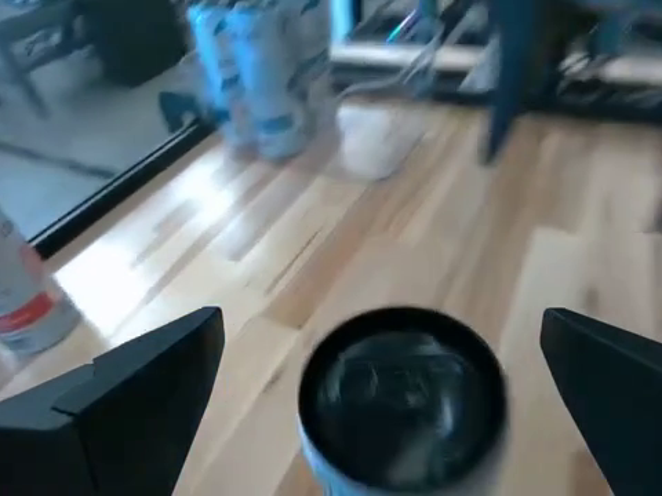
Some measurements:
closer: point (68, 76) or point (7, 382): Point (7, 382)
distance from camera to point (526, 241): 36 cm
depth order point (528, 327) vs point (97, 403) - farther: Point (528, 327)
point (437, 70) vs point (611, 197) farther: Point (437, 70)
